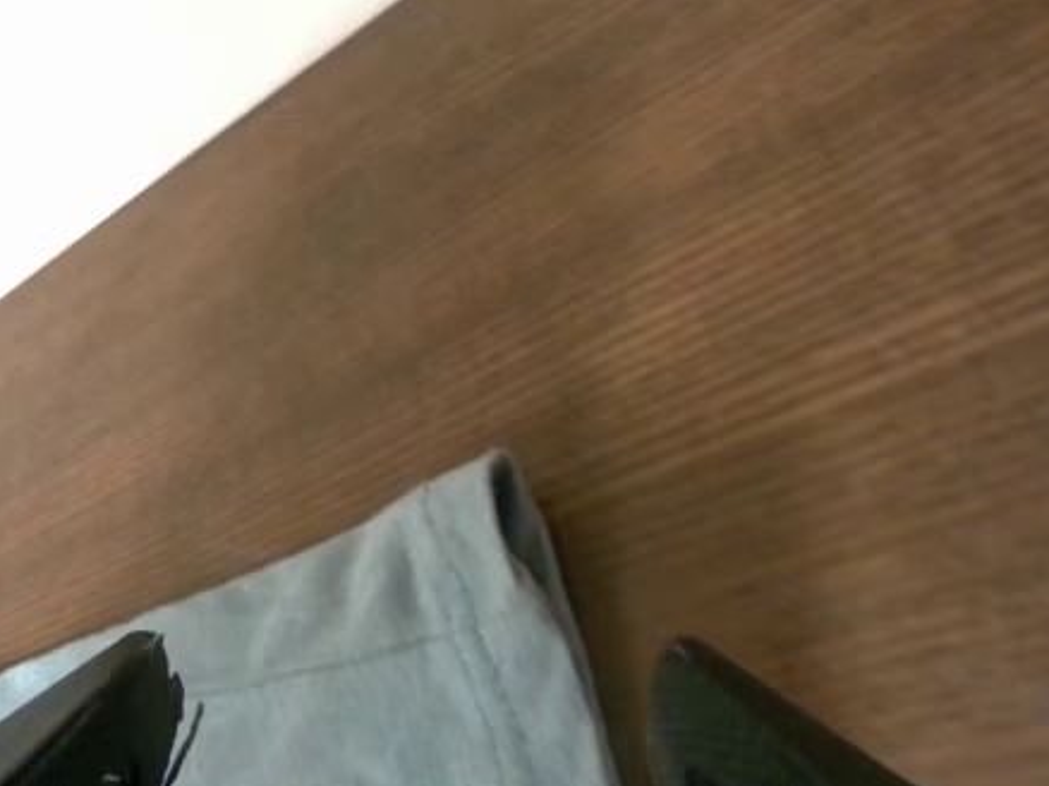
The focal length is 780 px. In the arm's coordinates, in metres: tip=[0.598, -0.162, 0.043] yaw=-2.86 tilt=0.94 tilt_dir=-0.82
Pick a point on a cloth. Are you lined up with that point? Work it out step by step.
Cloth: pixel (381, 664)
Where the gripper would land if it went straight down: (551, 681)
Error right in the image: about -0.037 m
Error up in the image: about 0.003 m
Image right, in the arm's axes = (cos(yaw), sin(yaw)) = (cos(-2.86), sin(-2.86)) = (-0.961, -0.278)
Image up, in the arm's axes = (-sin(yaw), cos(yaw)) = (0.278, -0.961)
Move = error right * image right + error up * image up = -0.037 * (-0.961, -0.278) + 0.003 * (0.278, -0.961) = (0.036, 0.007) m
Goal = tip + move = (0.598, -0.162) + (0.036, 0.007) = (0.634, -0.155) m
Length of the move = sqrt(0.036^2 + 0.007^2) = 0.037 m
Lined up (within 0.02 m)? 0.037 >= 0.02, so no
